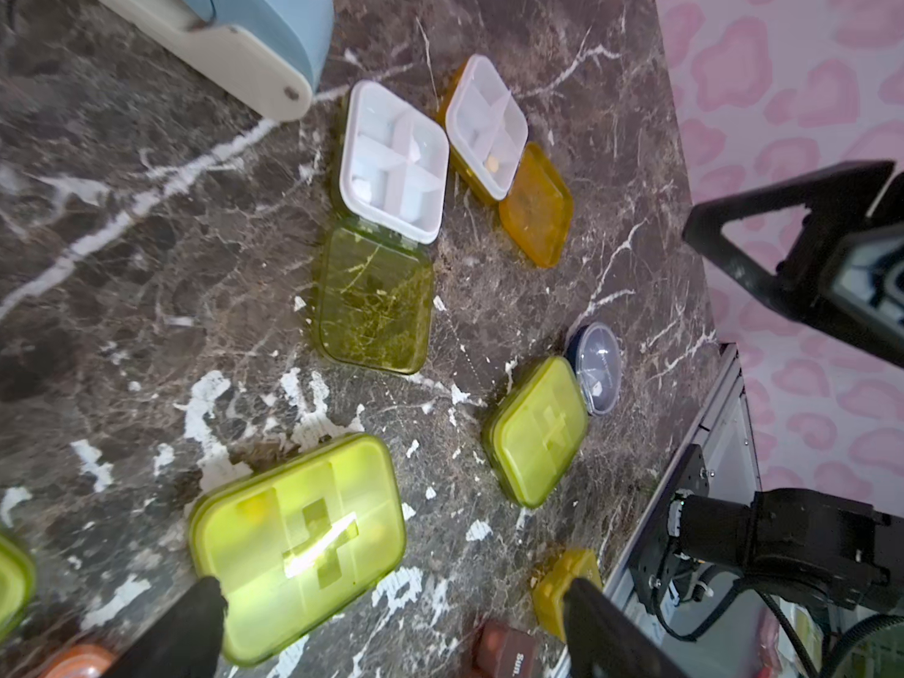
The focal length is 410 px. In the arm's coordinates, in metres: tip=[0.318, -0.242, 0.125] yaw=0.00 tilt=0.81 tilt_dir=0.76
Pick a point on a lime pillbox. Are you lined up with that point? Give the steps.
Lime pillbox: pixel (303, 539)
Going straight down, the gripper lands at: (254, 507)
Gap right in the picture ≈ 0.021 m
Gap up in the picture ≈ -0.016 m
Picture right, in the arm's axes = (cos(yaw), sin(yaw)) = (cos(0.00), sin(0.00)) = (1.000, 0.000)
Picture up, in the arm's axes = (-sin(yaw), cos(yaw)) = (0.000, 1.000)
Move = gap right × picture right + gap up × picture up = 0.021 × (1.000, 0.000) + (-0.016) × (0.000, 1.000) = (0.021, -0.016) m
Goal = tip + move = (0.318, -0.242) + (0.021, -0.016) = (0.339, -0.258) m
Length of the move = √(0.021² + (-0.016)²) = 0.026 m
Lined up (within 0.02 m)? 0.026 ≥ 0.02, so no
